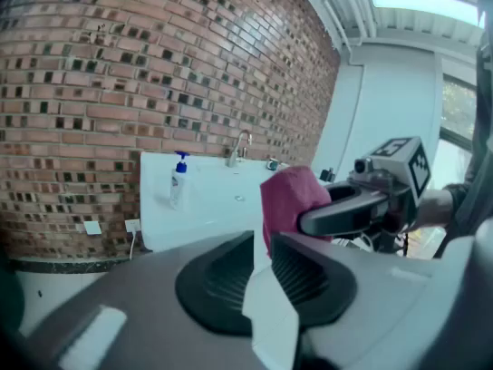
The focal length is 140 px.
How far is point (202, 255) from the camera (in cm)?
6.9
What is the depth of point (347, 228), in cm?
12.3
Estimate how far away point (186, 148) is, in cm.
69.1
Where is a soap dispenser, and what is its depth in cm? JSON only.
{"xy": [179, 185], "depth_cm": 34.1}
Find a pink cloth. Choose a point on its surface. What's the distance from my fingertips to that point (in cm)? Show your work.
Where the fingertips would meet: at (271, 230), depth ≈ 11.0 cm
Pink cloth: at (294, 190), depth ≈ 13.9 cm
Ahead = object depth - fingertip depth = 13.9 - 11.0 = 2.9 cm
Right of the fingertips ≈ 2.5 cm
Down from the fingertips ≈ -2.9 cm
Straight-line distance = √(ahead² + right² + down²) = √(2.9² + 2.5² + (-2.9)²) = 4.8 cm
